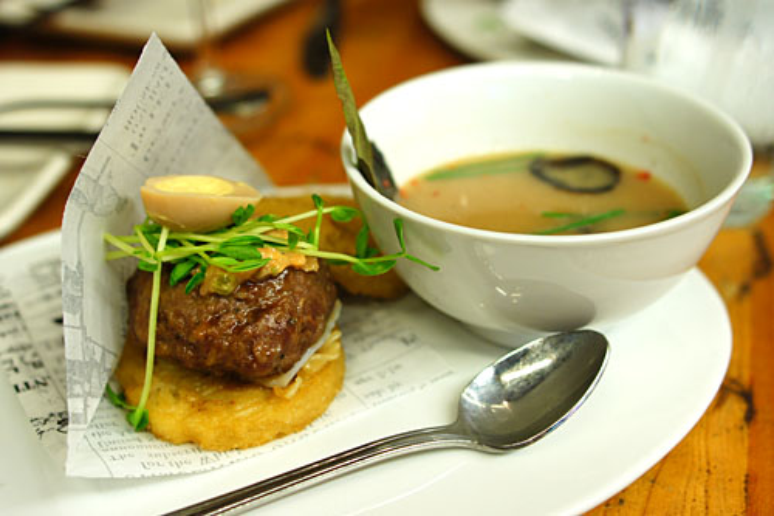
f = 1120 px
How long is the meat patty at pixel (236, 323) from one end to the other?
About 6.4 cm.

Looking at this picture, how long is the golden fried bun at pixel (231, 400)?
About 6.8 cm.

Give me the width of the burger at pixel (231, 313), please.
About 8.7 cm.

